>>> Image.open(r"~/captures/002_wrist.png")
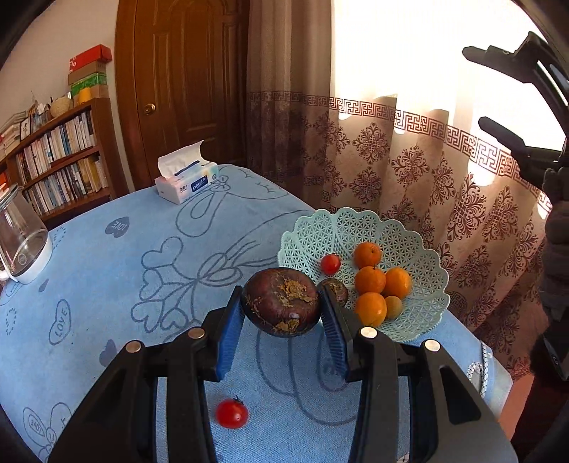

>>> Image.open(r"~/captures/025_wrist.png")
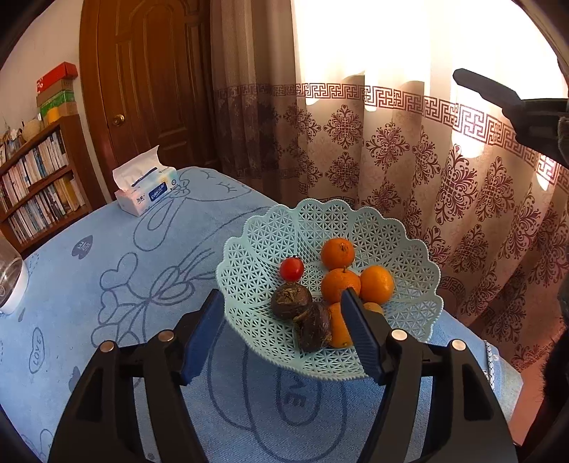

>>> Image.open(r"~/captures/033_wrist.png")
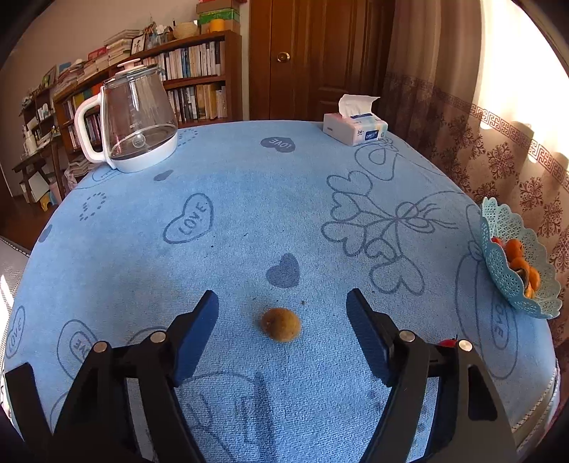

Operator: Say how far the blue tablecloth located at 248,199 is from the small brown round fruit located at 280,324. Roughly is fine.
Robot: I'd say 17 cm.
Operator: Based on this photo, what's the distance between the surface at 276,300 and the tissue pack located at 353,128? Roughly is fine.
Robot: Roughly 36 cm.
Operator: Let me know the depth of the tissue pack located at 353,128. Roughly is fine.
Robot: Depth: 37 cm.
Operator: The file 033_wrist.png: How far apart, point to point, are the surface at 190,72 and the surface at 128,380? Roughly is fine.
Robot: The distance is about 133 cm.
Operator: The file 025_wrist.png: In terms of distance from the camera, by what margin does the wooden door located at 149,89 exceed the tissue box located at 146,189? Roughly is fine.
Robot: Depth difference is 49 cm.
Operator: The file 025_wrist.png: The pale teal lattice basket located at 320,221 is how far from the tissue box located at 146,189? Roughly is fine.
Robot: The distance is about 33 cm.
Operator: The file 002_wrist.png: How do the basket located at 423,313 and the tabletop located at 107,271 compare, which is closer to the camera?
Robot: The nearer one is the basket.
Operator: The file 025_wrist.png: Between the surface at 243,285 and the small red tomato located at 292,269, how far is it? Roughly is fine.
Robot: About 5 cm.
